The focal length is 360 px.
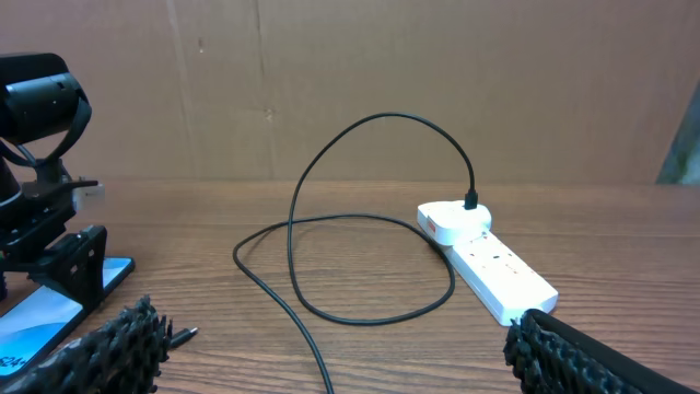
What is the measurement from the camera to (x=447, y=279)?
38.6 centimetres

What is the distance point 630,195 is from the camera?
555mm

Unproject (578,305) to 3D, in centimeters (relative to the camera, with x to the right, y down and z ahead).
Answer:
(22.5, 10.8, 34.3)

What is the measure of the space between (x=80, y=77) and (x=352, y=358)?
2.082ft

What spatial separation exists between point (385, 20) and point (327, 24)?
0.09 m

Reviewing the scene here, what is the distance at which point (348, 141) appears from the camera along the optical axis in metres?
0.61

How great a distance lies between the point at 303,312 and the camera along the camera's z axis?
13.71 inches

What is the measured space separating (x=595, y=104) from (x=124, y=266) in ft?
2.27

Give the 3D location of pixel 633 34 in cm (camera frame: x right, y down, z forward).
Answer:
(40.8, -22.9, 50.0)

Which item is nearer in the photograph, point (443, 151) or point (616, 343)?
point (616, 343)

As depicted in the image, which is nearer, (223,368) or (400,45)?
(223,368)

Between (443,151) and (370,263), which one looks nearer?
(370,263)

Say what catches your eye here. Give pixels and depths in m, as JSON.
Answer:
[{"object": "brown cardboard wall", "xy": [439, 66], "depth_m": 0.542}, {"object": "socket", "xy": [488, 263], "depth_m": 0.366}]

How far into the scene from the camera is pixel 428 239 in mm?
457

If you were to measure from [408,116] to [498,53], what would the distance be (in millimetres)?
162

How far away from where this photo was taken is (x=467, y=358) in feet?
0.96

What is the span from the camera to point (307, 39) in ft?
1.77

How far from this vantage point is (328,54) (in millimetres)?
547
